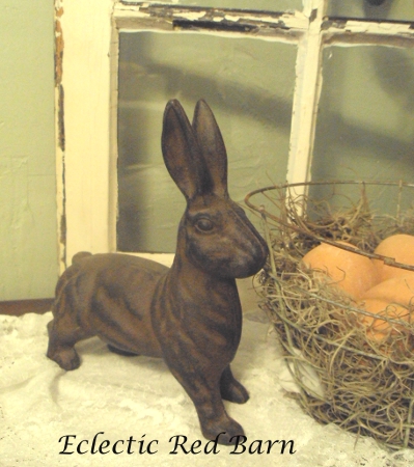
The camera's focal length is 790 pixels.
Input: How much distance separates the camera from the cast iron rabbit figurine in metres?
Output: 0.552 metres
Input: What would a ruler say the brown egg @ (343, 268) is, lengthwise in metres?
Output: 0.054 metres
Input: Find the depth of the brown egg @ (343, 268). (in metres)
Output: 0.576 metres
